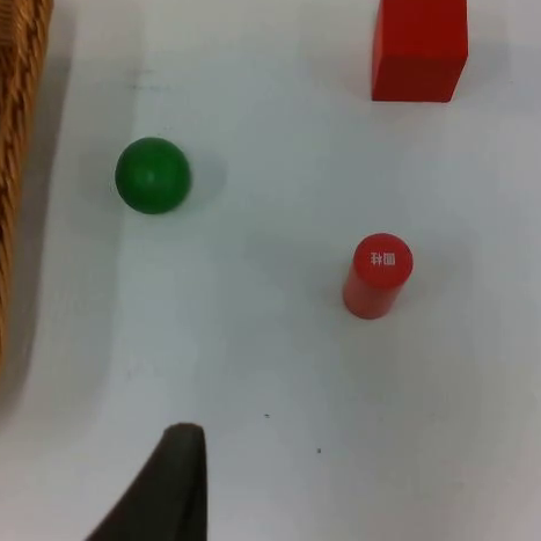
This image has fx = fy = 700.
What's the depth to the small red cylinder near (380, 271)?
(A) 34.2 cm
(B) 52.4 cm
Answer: A
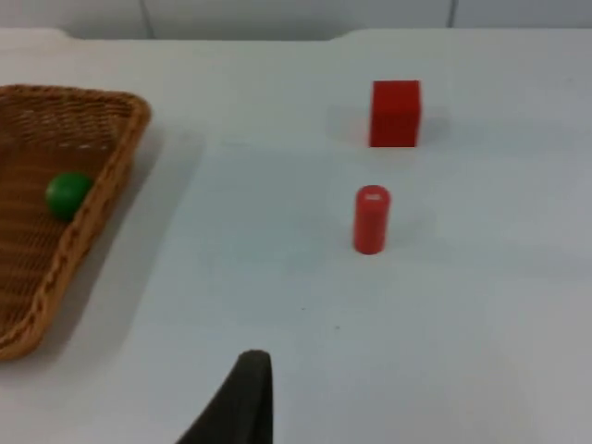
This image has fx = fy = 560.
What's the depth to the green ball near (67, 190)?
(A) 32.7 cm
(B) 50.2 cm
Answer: B
